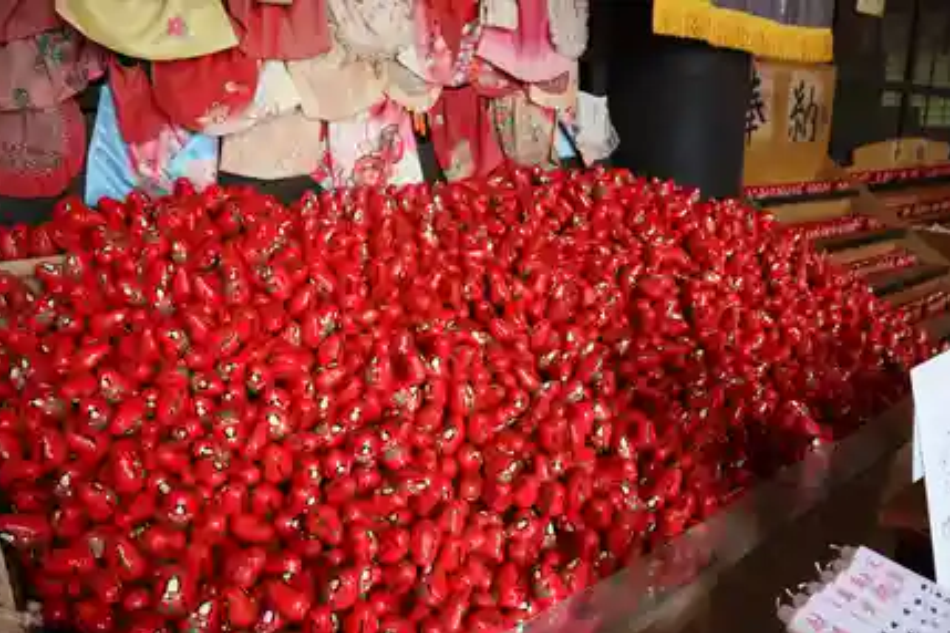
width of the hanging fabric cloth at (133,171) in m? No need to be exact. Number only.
0.2

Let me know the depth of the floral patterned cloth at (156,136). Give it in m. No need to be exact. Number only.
1.9

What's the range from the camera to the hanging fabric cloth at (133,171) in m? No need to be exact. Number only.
1.9

